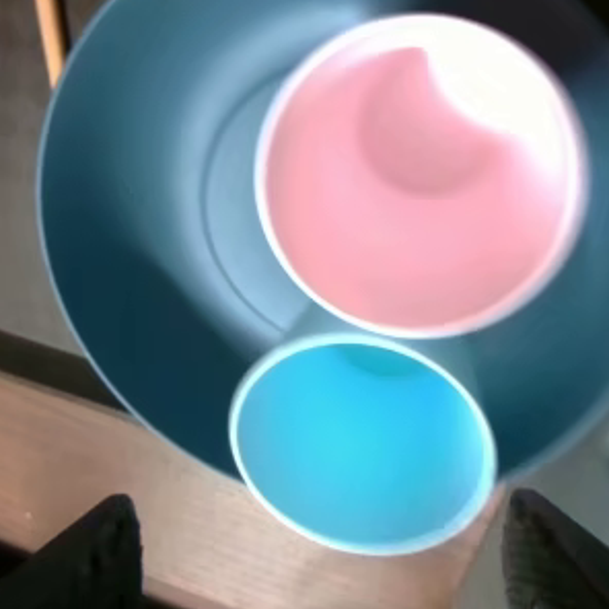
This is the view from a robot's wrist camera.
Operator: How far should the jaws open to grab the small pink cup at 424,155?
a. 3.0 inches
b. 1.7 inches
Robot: a
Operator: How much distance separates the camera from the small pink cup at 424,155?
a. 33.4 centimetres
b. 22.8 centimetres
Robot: b
